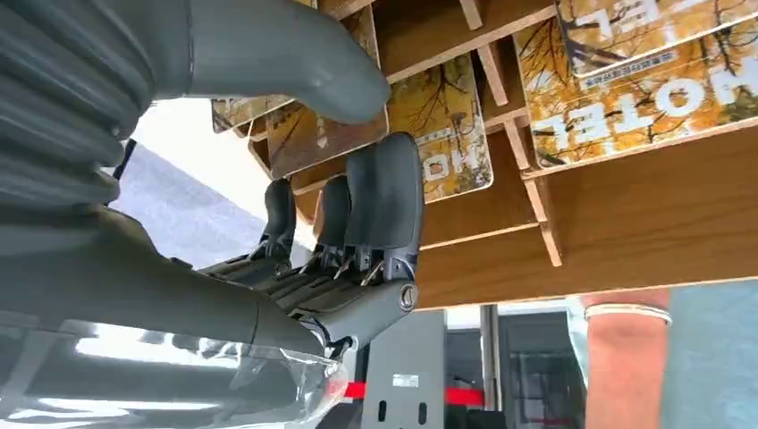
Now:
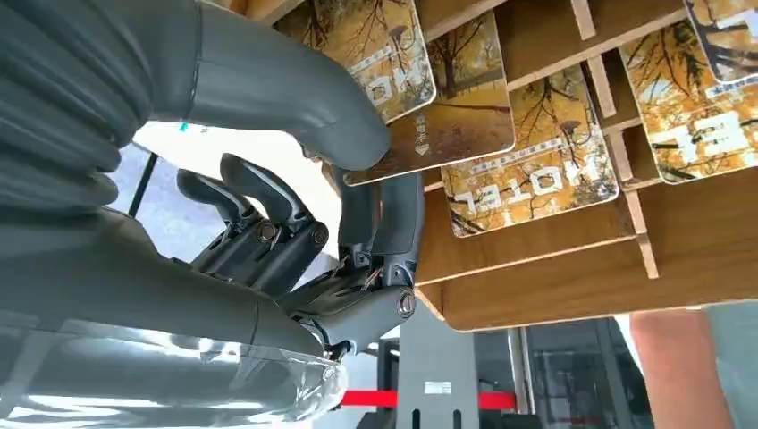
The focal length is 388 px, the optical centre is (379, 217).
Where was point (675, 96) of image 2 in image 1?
[555, 87]
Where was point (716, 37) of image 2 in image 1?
[574, 33]
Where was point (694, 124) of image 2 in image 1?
[568, 114]
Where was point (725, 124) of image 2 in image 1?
[593, 115]
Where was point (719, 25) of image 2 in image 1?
[577, 22]
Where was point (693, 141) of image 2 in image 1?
[566, 129]
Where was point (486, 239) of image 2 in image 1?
hidden
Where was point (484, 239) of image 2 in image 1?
hidden
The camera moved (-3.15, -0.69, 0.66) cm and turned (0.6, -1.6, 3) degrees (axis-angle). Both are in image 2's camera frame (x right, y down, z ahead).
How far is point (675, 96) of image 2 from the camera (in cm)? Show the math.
Same point in image 1: (555, 87)
Lens distortion: small
With the camera's turn undone = (555, 87) rotated by (-0.6, 1.6, -3) degrees = (561, 80)
Parallax in x = 561 - 675 = -114 px
Pixels from centre = 561 - 379 = 182 px
Depth = (focal length × move right - pixels from centre × move ahead) / parallax = (388 × (-3.15) - 182 × 0.66) / (-114) = (-1222.2 - 120.12) / (-114) = -1342.32 / (-114) = 11.8 cm
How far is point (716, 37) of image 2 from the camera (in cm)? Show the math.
Same point in image 1: (574, 33)
Lens distortion: small
With the camera's turn undone = (574, 33) rotated by (-0.6, 1.6, -3) degrees = (577, 25)
Parallax in x = 577 - 716 = -139 px
Pixels from centre = 577 - 379 = 198 px
Depth = (focal length × move right - pixels from centre × move ahead) / parallax = (388 × (-3.15) - 198 × 0.66) / (-139) = (-1222.2 - 130.68) / (-139) = -1352.88 / (-139) = 9.7 cm
